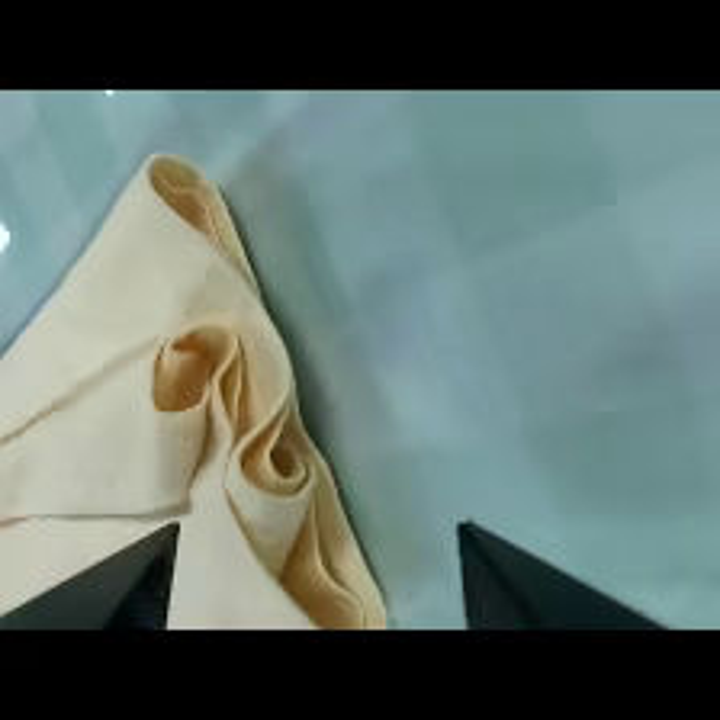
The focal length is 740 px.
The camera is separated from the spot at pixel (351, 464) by 24.5 centimeters.
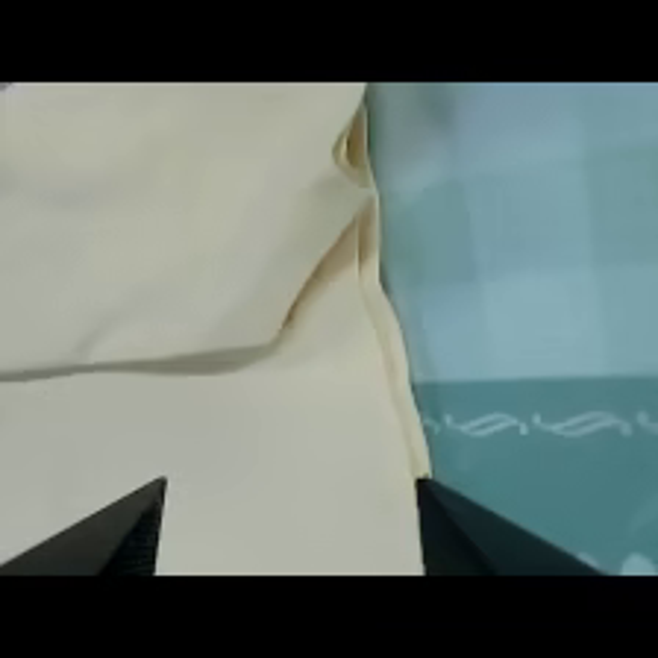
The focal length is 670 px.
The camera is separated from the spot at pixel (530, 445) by 27.0 centimeters.
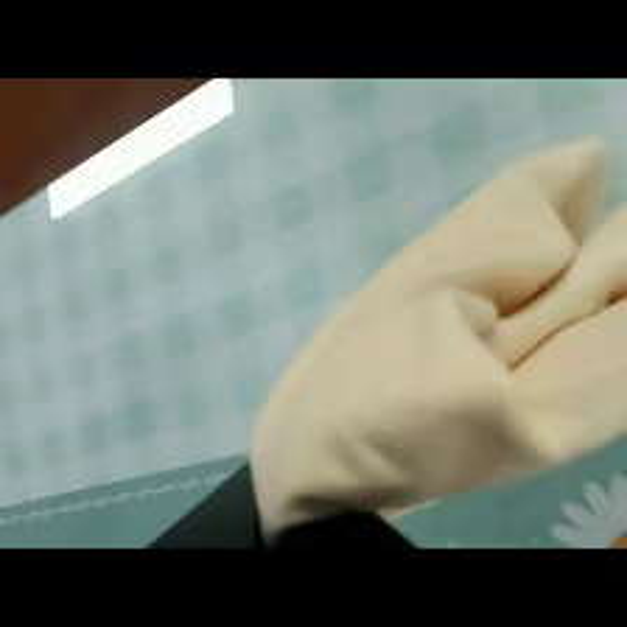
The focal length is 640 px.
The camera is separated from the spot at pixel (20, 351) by 83.7 centimeters.
